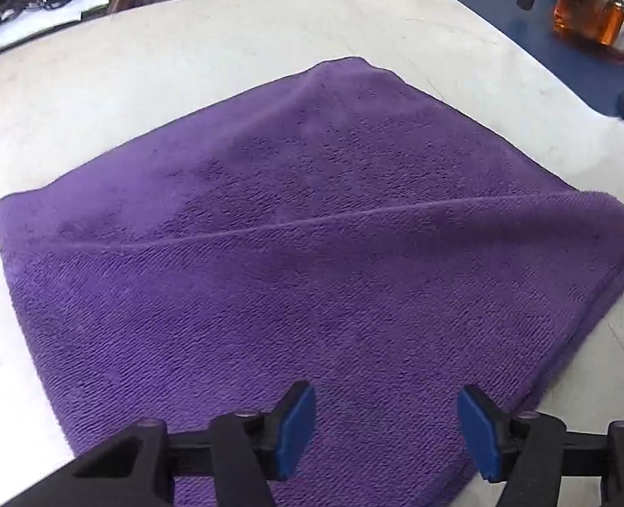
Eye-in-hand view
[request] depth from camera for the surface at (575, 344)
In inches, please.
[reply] 7.7 inches
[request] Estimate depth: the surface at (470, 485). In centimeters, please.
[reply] 15.9 centimeters
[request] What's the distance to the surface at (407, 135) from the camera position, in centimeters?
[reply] 30.1 centimeters
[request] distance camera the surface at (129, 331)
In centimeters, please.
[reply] 20.7 centimeters
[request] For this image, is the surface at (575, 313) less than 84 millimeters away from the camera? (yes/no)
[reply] no
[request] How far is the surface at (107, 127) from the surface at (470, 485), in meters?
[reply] 0.354 meters
